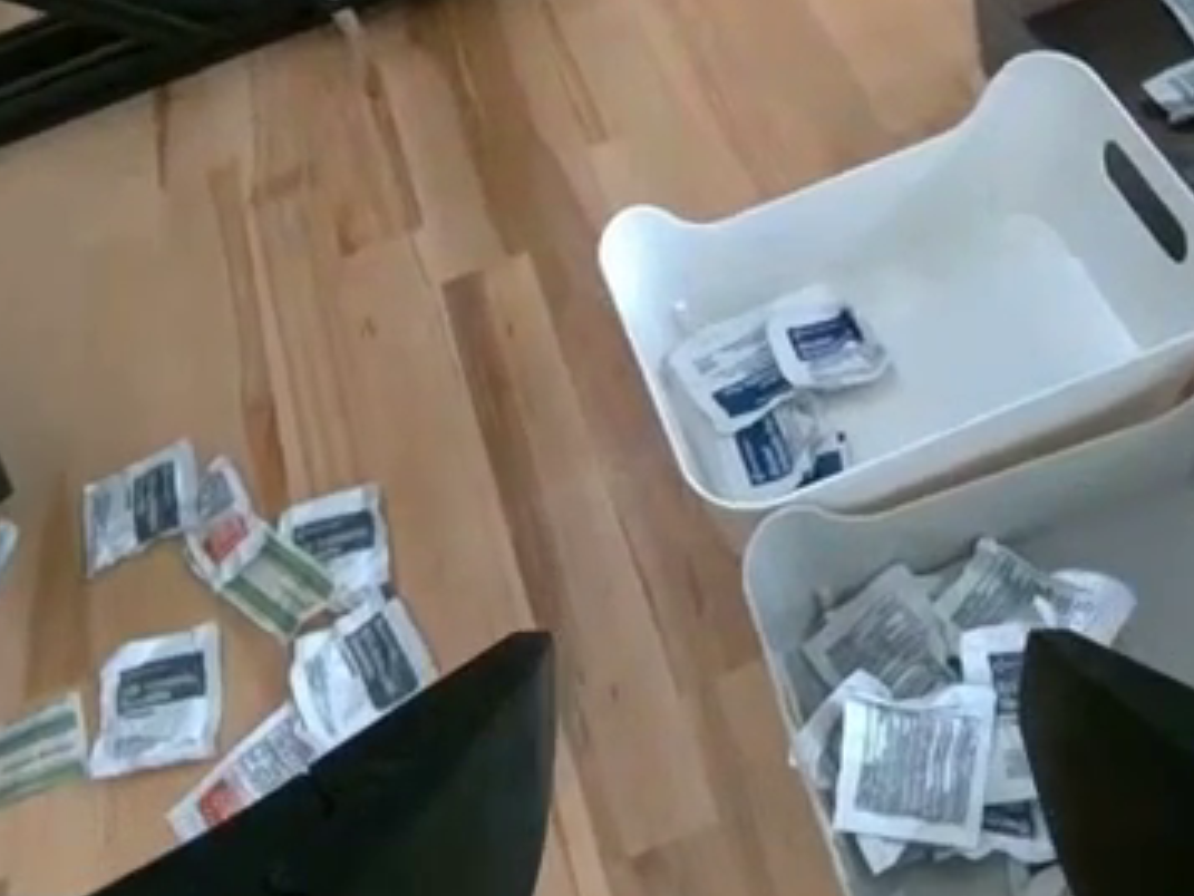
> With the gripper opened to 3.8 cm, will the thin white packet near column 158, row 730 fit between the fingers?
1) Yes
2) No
2
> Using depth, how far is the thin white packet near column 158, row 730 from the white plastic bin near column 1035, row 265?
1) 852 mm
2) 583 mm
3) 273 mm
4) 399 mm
4
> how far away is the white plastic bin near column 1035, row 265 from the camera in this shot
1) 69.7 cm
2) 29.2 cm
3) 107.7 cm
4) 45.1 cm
4
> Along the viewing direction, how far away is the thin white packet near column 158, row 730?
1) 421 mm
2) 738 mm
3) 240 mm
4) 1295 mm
1
